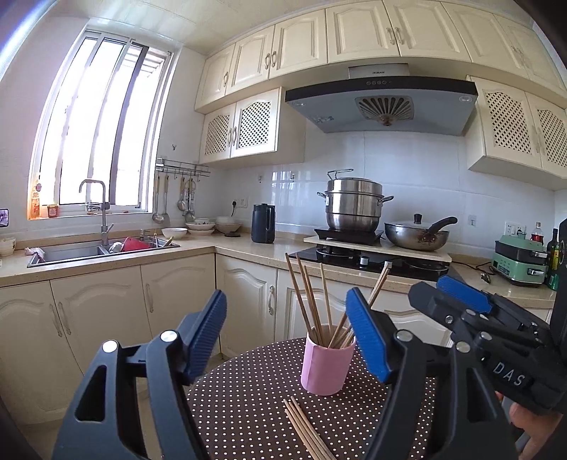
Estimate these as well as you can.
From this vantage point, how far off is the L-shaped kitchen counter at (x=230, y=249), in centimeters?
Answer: 103.1 cm
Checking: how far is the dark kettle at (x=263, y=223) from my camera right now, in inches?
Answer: 49.0 in
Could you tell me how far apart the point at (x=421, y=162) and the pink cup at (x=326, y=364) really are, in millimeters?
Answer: 1188 mm
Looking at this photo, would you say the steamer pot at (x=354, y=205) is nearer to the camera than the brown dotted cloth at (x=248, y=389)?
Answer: nope
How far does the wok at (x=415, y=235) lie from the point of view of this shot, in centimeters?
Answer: 73.5 cm
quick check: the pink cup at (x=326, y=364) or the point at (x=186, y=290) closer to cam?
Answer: the pink cup at (x=326, y=364)
